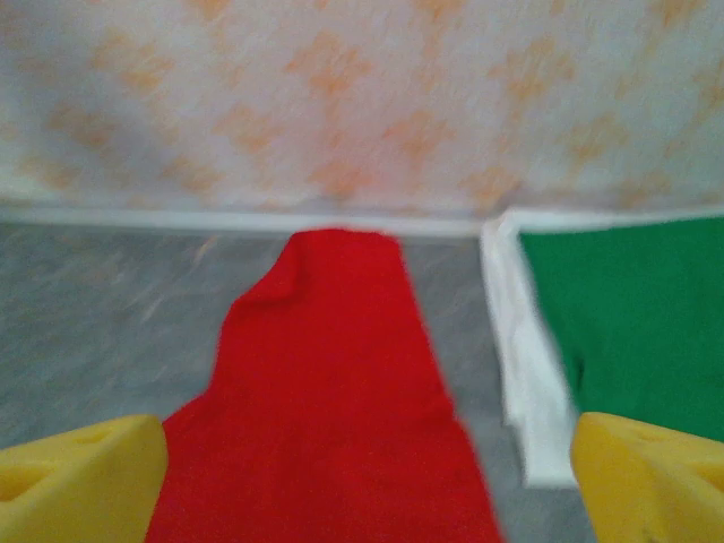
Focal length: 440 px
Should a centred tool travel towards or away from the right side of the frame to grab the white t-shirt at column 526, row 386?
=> towards
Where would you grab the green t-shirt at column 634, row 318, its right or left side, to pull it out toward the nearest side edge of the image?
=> right
